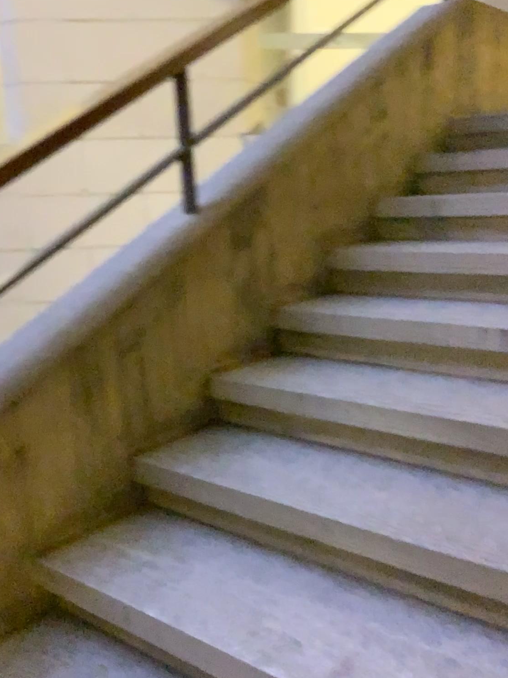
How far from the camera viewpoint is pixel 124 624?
1524mm

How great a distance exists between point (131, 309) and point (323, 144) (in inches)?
41.3

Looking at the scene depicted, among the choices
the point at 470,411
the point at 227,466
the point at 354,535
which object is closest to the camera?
the point at 354,535

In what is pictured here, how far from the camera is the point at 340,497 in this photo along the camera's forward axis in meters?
1.63

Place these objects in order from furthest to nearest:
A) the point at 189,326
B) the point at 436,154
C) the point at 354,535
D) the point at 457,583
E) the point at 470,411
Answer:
the point at 436,154, the point at 189,326, the point at 470,411, the point at 354,535, the point at 457,583

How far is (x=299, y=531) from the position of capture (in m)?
1.62

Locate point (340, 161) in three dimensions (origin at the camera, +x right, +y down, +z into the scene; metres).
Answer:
(0.31, -0.64, 2.70)

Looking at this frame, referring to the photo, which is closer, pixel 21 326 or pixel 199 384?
pixel 21 326

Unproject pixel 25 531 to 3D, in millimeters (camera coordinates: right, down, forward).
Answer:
(-555, 468, 1760)

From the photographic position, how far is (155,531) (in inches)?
71.6

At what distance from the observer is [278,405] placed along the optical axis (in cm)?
201

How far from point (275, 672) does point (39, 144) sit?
1303 mm

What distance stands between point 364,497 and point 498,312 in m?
0.73

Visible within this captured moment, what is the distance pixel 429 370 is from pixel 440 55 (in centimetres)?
187

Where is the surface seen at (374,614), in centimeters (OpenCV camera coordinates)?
(24, 54, 143)

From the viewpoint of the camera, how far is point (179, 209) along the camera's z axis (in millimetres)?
2201

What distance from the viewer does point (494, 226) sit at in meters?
2.58

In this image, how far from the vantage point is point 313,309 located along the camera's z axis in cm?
229

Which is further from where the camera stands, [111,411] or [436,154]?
[436,154]

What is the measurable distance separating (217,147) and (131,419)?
1039mm

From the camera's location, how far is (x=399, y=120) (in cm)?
302

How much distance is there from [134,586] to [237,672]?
1.08 ft
